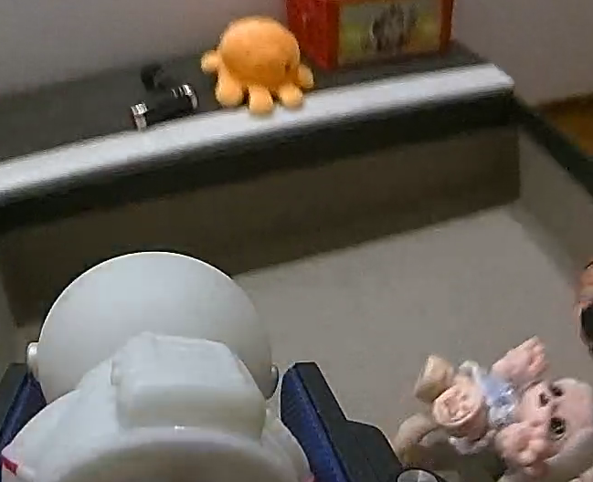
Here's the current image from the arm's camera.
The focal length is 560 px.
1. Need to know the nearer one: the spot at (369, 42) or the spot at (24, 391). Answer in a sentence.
In this photo, of the spot at (369, 42) and the spot at (24, 391), the one closer to the camera is the spot at (24, 391).
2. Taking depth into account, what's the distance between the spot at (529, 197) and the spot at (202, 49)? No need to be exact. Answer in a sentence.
A string stretched from the spot at (529, 197) to the spot at (202, 49) would measure 1023 mm.
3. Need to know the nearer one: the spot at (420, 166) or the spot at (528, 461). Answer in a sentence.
The nearer to the camera, of the spot at (420, 166) and the spot at (528, 461), is the spot at (528, 461).
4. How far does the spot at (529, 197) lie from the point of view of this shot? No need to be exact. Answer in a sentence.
The camera is separated from the spot at (529, 197) by 291 mm.
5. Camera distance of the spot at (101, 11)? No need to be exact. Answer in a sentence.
From the viewpoint of this photo, the spot at (101, 11) is 1033 mm away.
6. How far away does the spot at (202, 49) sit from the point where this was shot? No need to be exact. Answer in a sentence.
The distance between the camera and the spot at (202, 49) comes out to 1176 mm.
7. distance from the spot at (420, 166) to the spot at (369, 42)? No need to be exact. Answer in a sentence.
The distance separating the spot at (420, 166) and the spot at (369, 42) is roughly 887 mm.
